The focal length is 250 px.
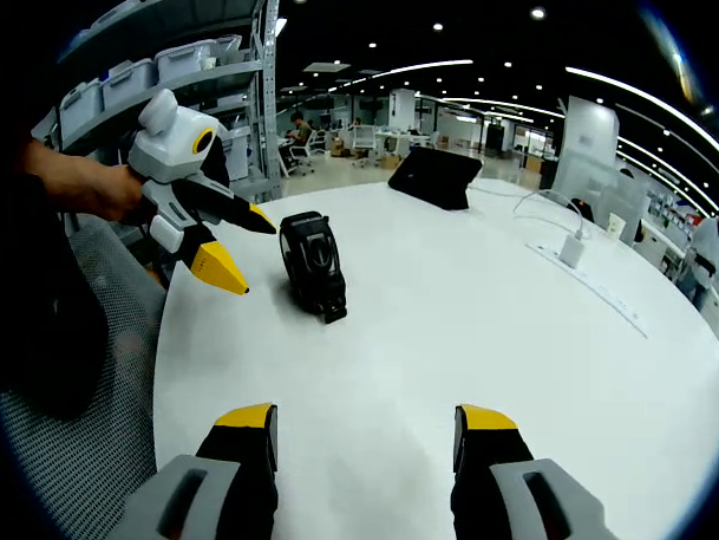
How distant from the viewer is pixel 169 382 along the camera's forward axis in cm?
16.6

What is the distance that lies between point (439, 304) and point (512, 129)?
248.72 inches

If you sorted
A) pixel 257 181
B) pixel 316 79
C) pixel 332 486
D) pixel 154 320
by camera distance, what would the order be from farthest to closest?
pixel 316 79 > pixel 257 181 > pixel 154 320 > pixel 332 486

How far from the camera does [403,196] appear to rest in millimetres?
578

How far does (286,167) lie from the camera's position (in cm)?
383.3

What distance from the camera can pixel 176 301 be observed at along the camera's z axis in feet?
0.863

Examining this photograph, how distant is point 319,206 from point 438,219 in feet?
0.814

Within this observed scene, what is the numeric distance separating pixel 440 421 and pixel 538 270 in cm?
30.5

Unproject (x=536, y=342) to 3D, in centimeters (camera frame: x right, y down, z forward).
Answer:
(18.5, 7.3, 20.6)

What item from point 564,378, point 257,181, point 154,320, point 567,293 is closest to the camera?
point 564,378

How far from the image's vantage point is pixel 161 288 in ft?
0.908

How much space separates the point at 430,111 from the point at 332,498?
6226 mm

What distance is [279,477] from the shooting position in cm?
11.4

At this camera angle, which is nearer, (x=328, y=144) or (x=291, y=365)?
(x=291, y=365)

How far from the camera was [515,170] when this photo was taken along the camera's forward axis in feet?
13.287

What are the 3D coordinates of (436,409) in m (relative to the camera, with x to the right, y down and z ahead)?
(0.057, 0.103, 0.160)

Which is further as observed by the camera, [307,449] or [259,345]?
[259,345]

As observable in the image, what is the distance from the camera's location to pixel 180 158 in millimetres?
156

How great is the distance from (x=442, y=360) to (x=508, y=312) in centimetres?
11.4

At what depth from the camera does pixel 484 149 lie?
14.779ft

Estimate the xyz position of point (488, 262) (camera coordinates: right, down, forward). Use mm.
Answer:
(189, -12, 334)

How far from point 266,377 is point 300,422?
51mm

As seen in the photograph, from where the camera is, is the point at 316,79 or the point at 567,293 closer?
the point at 567,293
